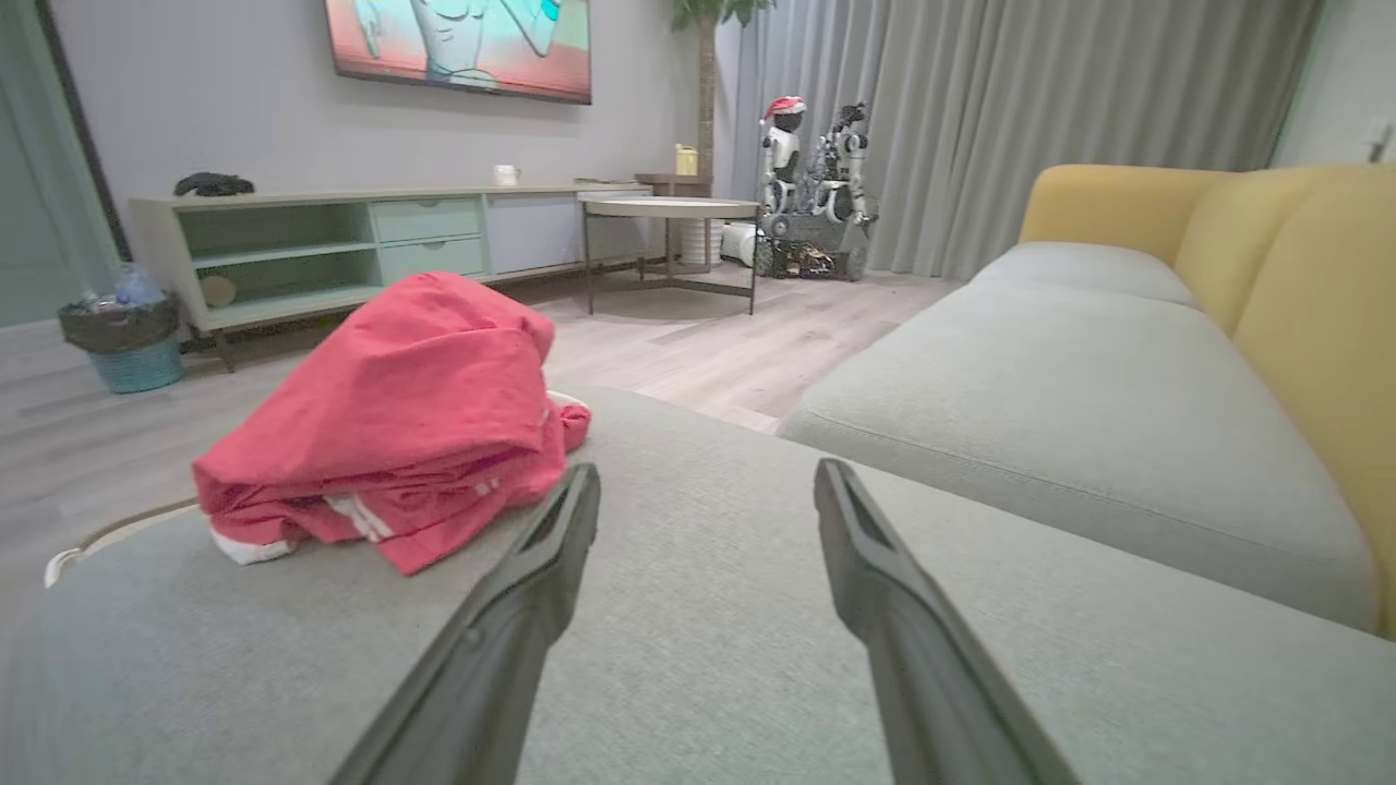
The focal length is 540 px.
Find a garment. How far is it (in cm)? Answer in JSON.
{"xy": [404, 419], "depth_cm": 29.7}
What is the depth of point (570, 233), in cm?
255.4
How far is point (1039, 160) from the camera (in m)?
2.960
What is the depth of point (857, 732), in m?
0.215
